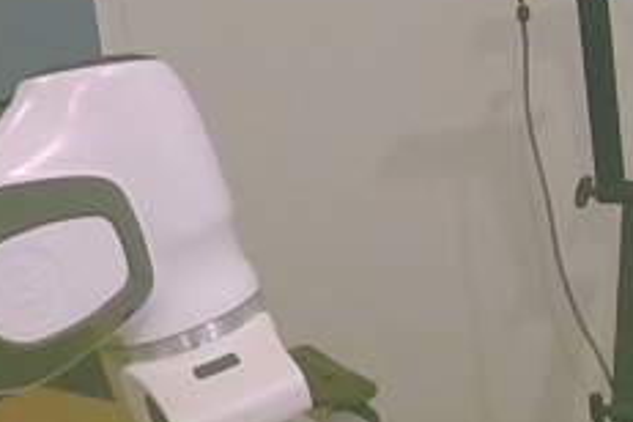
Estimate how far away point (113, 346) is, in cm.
51.7
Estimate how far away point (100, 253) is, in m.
0.452
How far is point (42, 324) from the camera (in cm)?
44.2
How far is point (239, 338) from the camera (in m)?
0.501
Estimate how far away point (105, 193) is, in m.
0.460
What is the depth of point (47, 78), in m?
0.481
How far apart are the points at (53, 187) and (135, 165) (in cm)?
4.3
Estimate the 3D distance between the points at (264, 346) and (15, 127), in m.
0.150
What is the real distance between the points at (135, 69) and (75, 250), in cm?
9.3
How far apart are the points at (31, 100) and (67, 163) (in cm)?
3.7
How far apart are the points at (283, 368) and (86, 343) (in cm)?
8.9
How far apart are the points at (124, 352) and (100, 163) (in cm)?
9.2
